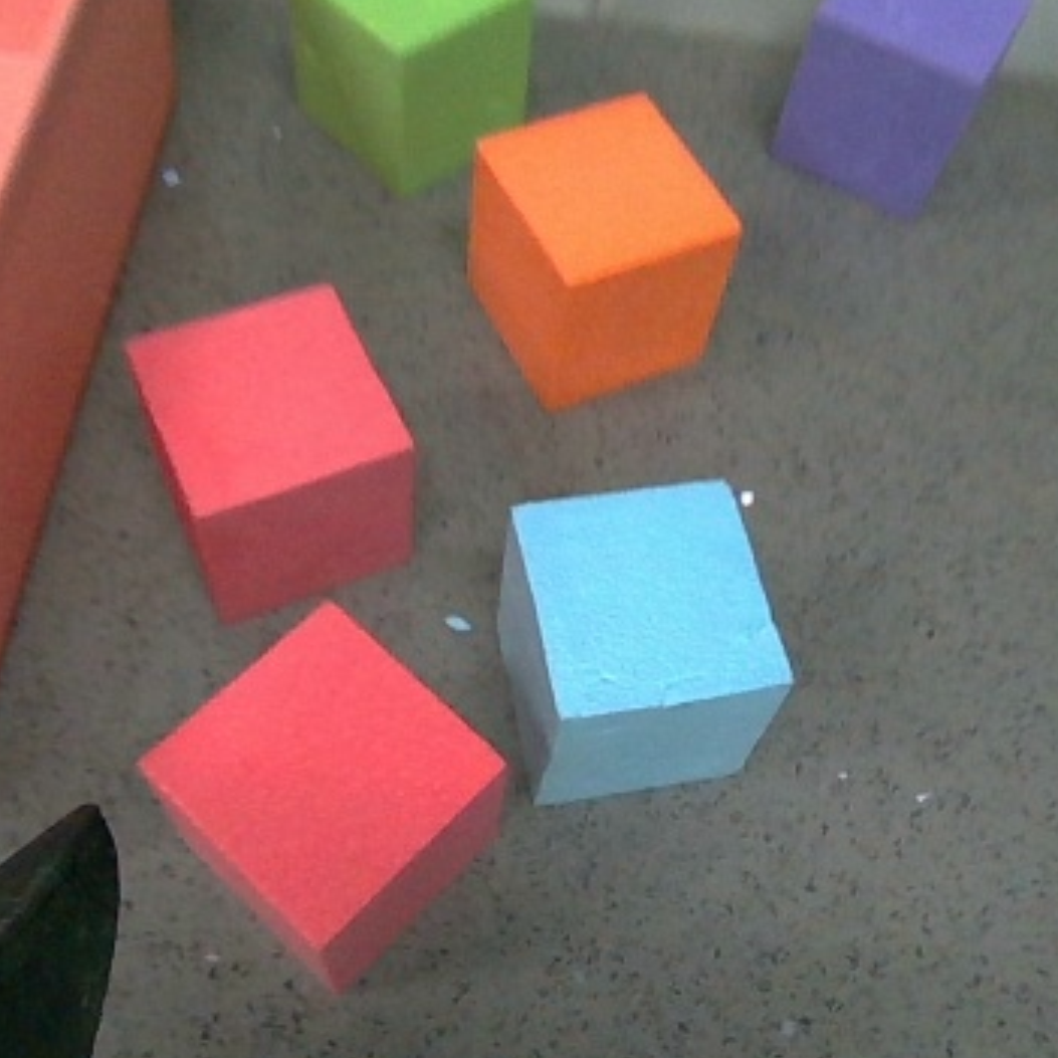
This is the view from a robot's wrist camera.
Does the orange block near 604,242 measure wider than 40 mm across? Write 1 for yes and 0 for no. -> 1
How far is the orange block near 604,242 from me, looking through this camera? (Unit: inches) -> 13.7 in
